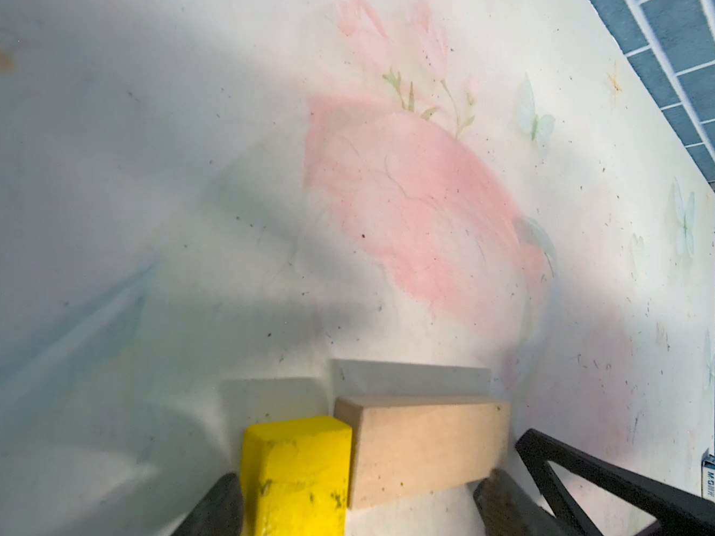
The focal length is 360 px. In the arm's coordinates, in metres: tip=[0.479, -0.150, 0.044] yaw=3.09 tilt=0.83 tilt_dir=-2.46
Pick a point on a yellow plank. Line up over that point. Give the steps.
Yellow plank: pixel (293, 483)
Going straight down, the gripper lands at: (329, 455)
Gap right in the picture: about -0.012 m
Gap up in the picture: about -0.005 m
Picture right, in the arm's axes = (cos(yaw), sin(yaw)) = (cos(3.09), sin(3.09)) = (-0.999, 0.052)
Picture up, in the arm's axes = (-sin(yaw), cos(yaw)) = (-0.052, -0.999)
Move = gap right * picture right + gap up * picture up = -0.012 * (-0.999, 0.052) + (-0.005) * (-0.052, -0.999) = (0.012, 0.004) m
Goal = tip + move = (0.479, -0.150) + (0.012, 0.004) = (0.491, -0.146) m
Distance to move = sqrt(0.012^2 + 0.004^2) = 0.013 m
Already lined up (within 0.02 m)? 0.013 < 0.02, so yes
